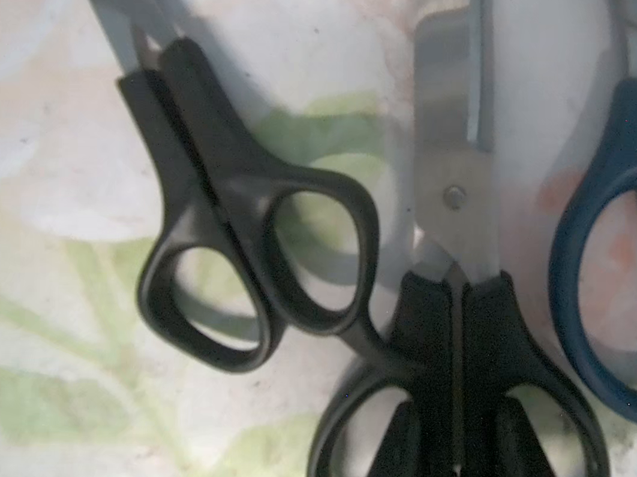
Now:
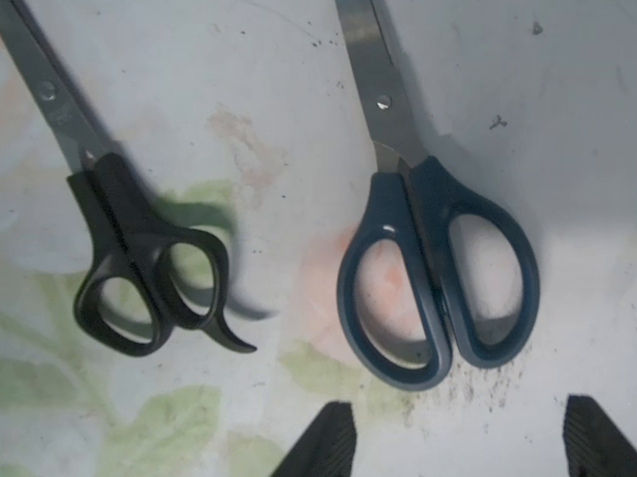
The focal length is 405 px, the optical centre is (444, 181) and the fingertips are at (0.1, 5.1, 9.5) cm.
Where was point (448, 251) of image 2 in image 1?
out of view
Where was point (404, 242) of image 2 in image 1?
out of view
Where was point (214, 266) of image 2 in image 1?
[361, 230]
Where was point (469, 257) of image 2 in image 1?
out of view
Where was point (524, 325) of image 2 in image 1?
out of view
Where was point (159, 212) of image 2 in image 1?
[263, 142]
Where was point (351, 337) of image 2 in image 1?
[578, 348]
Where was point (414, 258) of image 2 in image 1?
out of view
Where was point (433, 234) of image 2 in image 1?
out of view
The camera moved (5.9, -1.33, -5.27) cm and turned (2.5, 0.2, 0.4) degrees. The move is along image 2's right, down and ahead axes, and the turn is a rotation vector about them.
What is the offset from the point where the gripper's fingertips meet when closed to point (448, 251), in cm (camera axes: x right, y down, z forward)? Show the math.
Match in image 1: out of view, so can't triangulate
Estimated depth ≈ 13.6 cm
Right of the camera ≈ 0.1 cm
Down from the camera ≈ 2.2 cm
From the fingertips = (right, down, depth) - fingertips = (0.1, 2.2, 13.6) - (0.1, 5.1, 9.5) = (0.0, -2.9, 4.1) cm
Between the fingers? no
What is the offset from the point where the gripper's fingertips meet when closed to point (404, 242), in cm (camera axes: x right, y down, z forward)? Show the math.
Match in image 1: out of view, so can't triangulate
Estimated depth ≈ 13.5 cm
Right of the camera = (x - centre x) · depth / focal length = (404 - 444) · 13.5 / 405 = -1.3 cm
Down from the camera = (y - centre y) · depth / focal length = (242 - 181) · 13.5 / 405 = 2.0 cm
From the fingertips = (right, down, depth) - fingertips = (-1.3, 2.0, 13.5) - (0.1, 5.1, 9.5) = (-1.4, -3.1, 4.0) cm
Between the fingers? no
